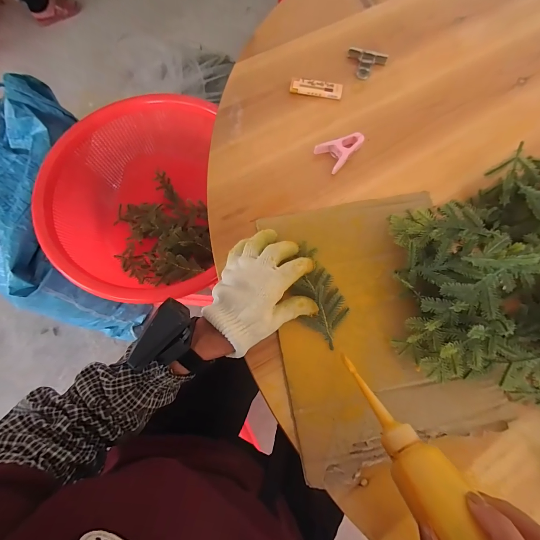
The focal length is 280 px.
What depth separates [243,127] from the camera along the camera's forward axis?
41.2 cm

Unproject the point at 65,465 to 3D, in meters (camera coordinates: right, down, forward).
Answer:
(-0.183, 0.175, 0.252)

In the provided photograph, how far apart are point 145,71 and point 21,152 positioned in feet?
2.391

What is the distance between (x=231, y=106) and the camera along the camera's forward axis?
420 mm

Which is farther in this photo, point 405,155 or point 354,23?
point 354,23

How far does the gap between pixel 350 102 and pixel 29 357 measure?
49.32 inches

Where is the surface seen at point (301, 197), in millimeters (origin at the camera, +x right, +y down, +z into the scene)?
(44, -100, 390)

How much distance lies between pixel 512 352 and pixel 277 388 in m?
0.248

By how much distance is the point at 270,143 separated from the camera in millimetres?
411

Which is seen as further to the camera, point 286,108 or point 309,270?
point 286,108

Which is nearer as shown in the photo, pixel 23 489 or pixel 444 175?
pixel 23 489

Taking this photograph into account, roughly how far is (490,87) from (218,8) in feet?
5.841

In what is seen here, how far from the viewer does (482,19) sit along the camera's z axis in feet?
1.572

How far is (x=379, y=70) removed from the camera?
457 millimetres

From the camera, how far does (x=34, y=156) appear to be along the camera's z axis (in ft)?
2.035

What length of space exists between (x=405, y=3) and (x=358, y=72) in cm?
19.5

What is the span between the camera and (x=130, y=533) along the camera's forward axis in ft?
0.659

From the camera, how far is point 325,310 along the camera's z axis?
13.02 inches

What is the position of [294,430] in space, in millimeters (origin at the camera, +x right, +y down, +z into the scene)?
(26, 173, 305)

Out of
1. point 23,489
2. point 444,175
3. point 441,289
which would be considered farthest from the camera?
point 444,175

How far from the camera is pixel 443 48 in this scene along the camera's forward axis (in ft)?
1.530

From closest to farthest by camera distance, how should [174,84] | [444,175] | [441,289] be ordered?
1. [441,289]
2. [444,175]
3. [174,84]

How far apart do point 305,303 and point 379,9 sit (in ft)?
1.806
